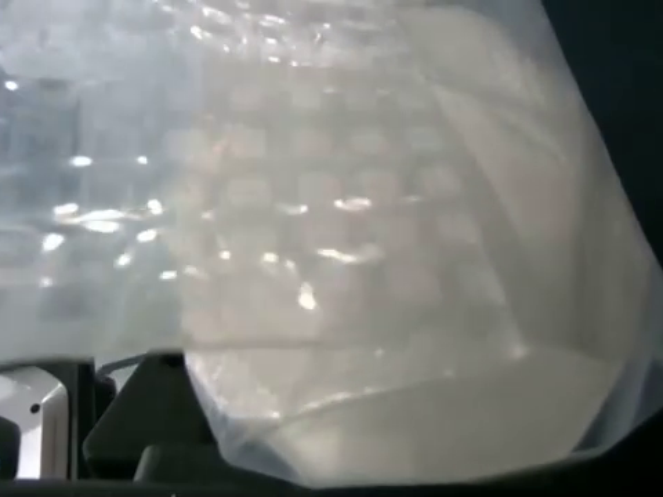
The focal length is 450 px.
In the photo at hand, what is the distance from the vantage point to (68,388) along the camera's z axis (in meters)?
0.380

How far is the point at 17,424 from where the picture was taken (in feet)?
1.171

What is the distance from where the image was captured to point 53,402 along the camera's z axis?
0.368 metres

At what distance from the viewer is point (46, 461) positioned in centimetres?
34.8

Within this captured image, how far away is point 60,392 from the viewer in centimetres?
37.4
